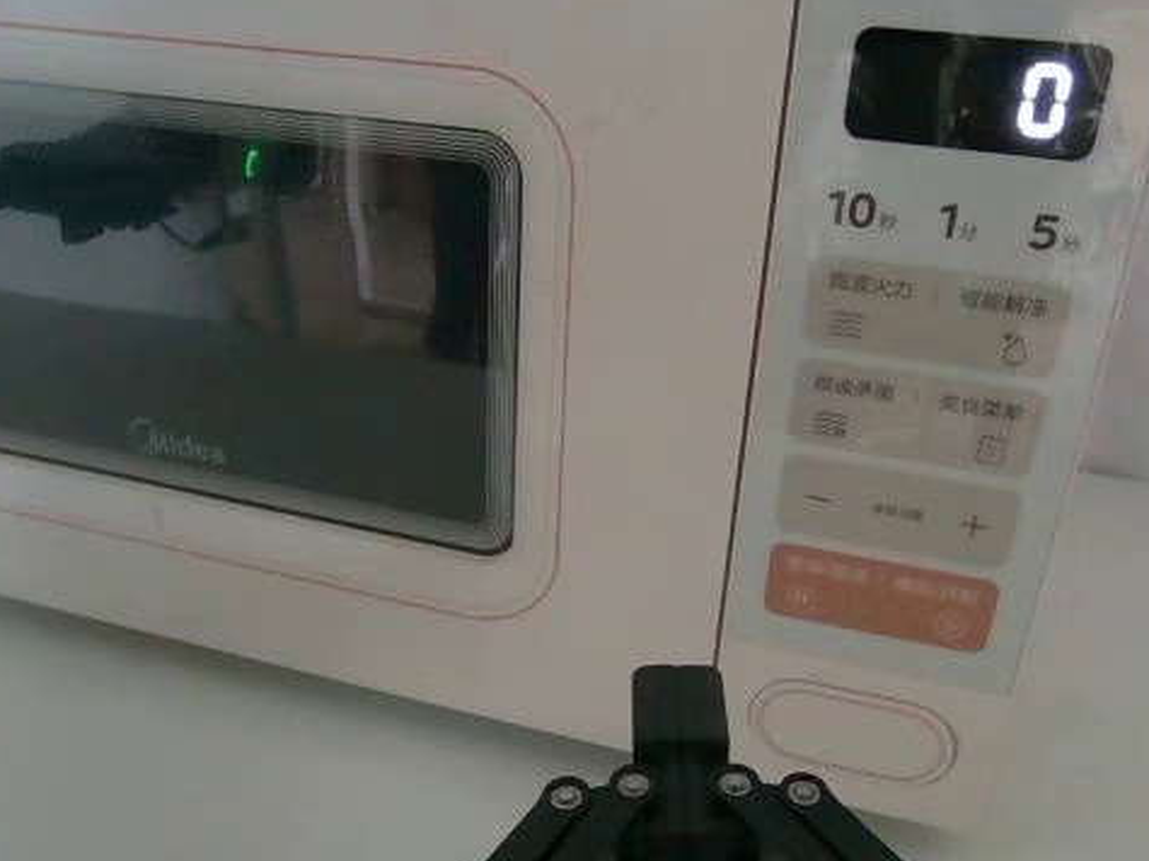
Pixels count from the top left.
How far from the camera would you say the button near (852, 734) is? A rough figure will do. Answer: The depth is 27 centimeters.
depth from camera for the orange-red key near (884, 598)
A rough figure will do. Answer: 25 centimeters.
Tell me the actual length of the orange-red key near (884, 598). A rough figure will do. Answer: 6 centimeters.
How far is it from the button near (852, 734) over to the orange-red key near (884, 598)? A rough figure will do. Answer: Somewhere around 5 centimeters.
